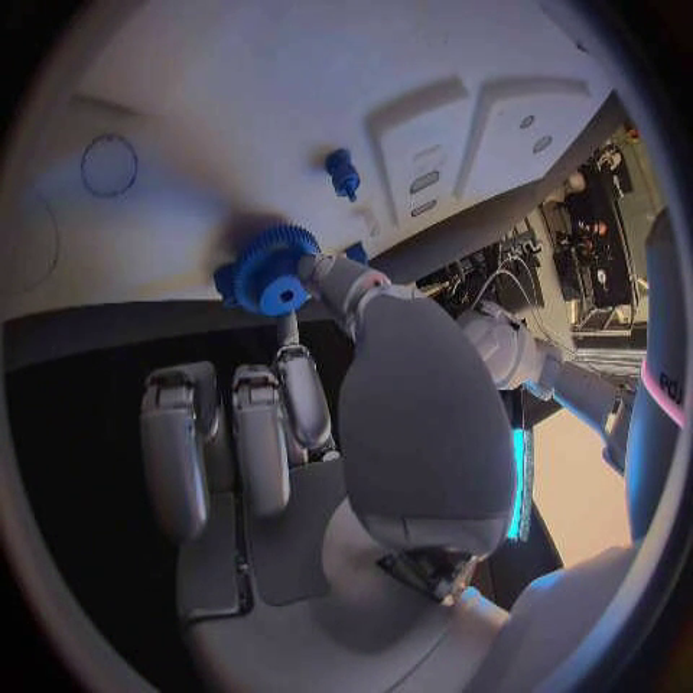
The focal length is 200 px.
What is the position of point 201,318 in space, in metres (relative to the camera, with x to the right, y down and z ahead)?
(-0.156, -0.025, 0.184)

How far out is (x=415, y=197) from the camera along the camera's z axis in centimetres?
12.7

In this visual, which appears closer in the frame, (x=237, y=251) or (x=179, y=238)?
(x=179, y=238)

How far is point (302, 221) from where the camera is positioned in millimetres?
122

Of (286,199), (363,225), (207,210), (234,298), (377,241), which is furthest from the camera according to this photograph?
(377,241)

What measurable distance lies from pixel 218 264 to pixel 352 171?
101 millimetres

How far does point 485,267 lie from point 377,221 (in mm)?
808

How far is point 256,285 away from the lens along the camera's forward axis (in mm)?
120

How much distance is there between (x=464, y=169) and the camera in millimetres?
108

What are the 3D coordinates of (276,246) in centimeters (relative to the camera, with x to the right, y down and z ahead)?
(-3.9, -4.9, 10.9)

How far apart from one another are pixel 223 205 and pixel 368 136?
0.078 m

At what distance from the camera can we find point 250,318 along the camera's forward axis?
257 millimetres

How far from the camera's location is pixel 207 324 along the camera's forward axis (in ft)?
0.679

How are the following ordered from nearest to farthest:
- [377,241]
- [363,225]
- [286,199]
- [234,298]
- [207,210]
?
[207,210] → [286,199] → [234,298] → [363,225] → [377,241]

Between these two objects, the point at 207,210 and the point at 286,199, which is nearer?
the point at 207,210

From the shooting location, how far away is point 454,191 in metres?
0.139

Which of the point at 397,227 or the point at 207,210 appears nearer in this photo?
the point at 207,210

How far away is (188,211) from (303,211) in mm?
69

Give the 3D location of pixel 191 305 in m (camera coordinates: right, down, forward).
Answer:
(-0.137, -0.031, 0.146)

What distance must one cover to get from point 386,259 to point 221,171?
0.815ft

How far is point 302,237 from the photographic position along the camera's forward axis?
0.115 metres

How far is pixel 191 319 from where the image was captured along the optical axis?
173mm

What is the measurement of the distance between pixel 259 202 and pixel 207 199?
1.12 inches
